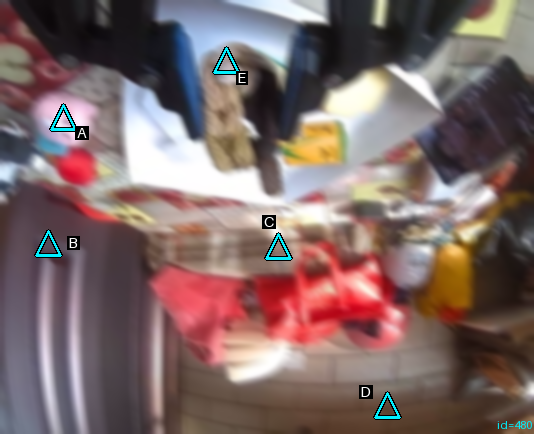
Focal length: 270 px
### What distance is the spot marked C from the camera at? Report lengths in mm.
Roughly 821 millimeters.

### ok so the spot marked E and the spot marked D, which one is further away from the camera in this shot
The spot marked D.

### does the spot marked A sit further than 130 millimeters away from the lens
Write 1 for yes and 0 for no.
1

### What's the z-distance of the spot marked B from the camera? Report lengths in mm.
Roughly 666 millimeters.

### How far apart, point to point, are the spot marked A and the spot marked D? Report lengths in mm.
Roughly 1350 millimeters.

